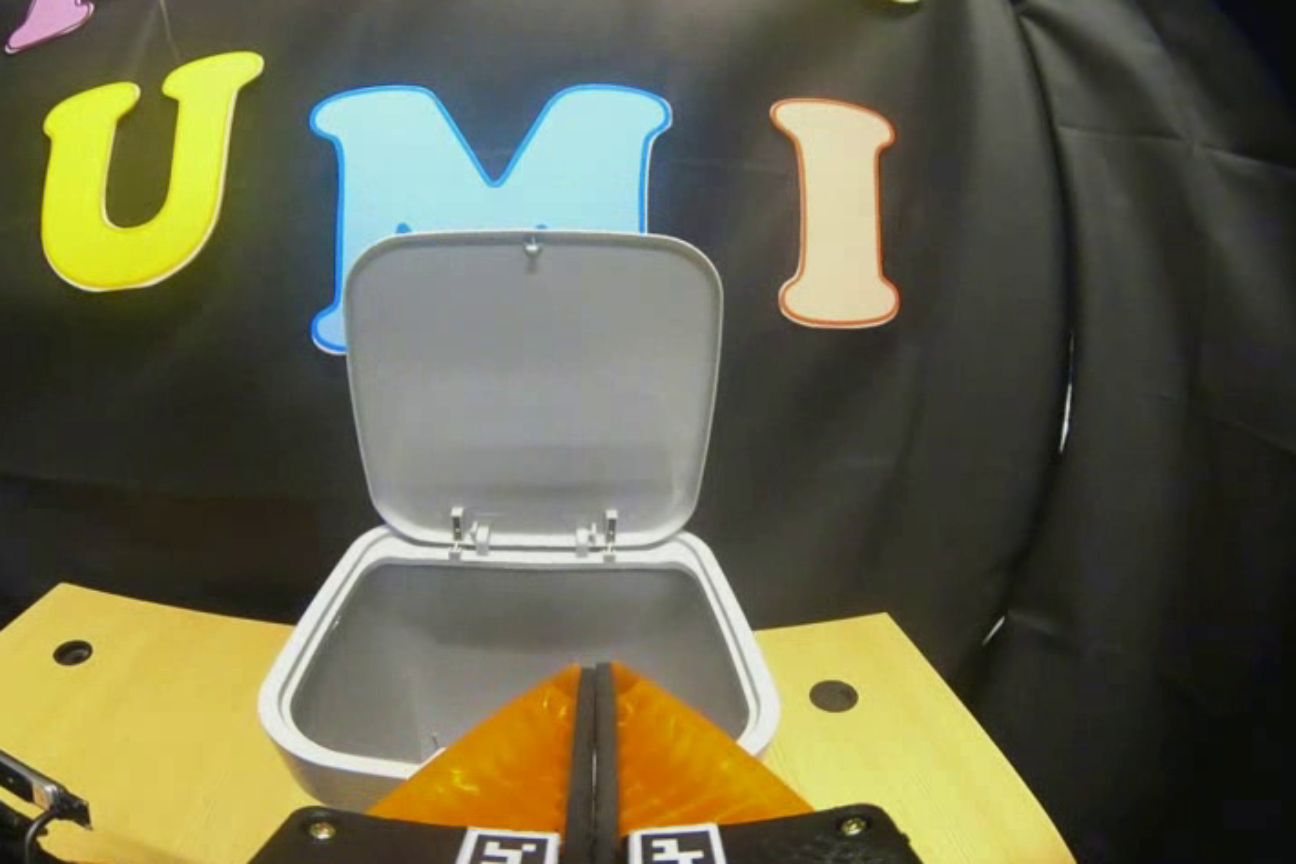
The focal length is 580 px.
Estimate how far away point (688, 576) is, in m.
0.31
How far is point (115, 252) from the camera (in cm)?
42.8
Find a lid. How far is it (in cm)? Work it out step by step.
Position in the image: (533, 336)
Opposite edges: (350, 388), (713, 388)
Size in pixels = 713 − 350 = 363 px
Actual size ≈ 19.3 cm
Depth = focal length × actual size / size in pixels = 580 × 19.3 / 363 = 30.8 cm
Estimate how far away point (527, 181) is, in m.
0.49
